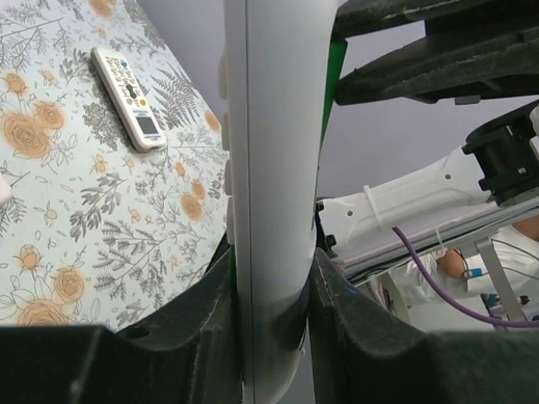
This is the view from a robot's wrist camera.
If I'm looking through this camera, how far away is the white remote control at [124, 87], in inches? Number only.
19.0
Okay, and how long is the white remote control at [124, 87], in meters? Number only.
0.133
